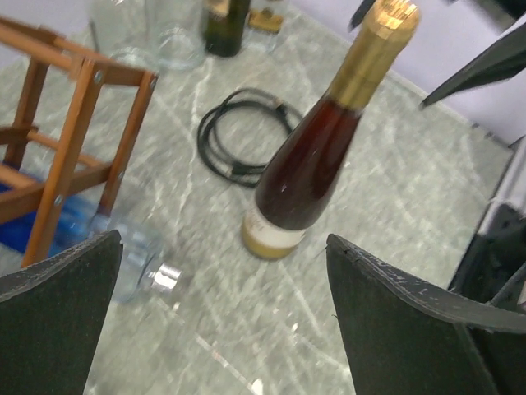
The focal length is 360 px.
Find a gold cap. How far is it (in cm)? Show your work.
Location: (391, 20)
Endpoints: (353, 42), (392, 62)
Apparent size = √((392 - 353)² + (62 - 42)²) = 44 px
Physical size ≈ 2.6 cm
Distance = focal length · physical size / apparent size = 360 · 2.6 / 44 = 21.3 cm
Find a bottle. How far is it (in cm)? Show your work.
Location: (222, 34)
Endpoints: (202, 28), (243, 28)
Apparent size = 243 - 202 = 41 px
Physical size ≈ 6.8 cm
Distance = focal length · physical size / apparent size = 360 · 6.8 / 41 = 59.7 cm
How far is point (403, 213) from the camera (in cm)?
52.9
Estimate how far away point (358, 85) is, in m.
0.227
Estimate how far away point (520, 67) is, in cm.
27.2
